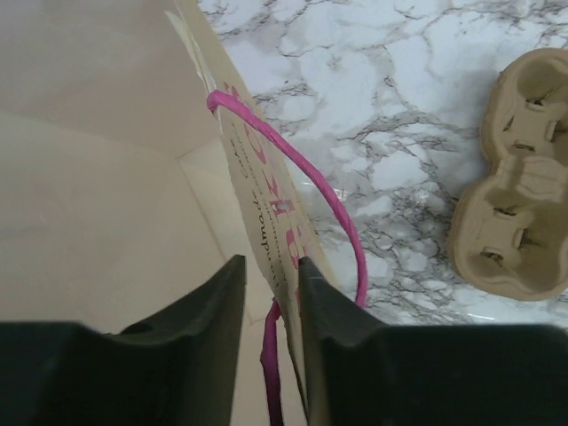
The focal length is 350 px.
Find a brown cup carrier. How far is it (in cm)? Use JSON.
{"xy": [508, 243], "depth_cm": 34.1}
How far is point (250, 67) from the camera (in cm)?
37.8
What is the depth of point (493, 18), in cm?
35.2
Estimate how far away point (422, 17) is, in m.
0.36
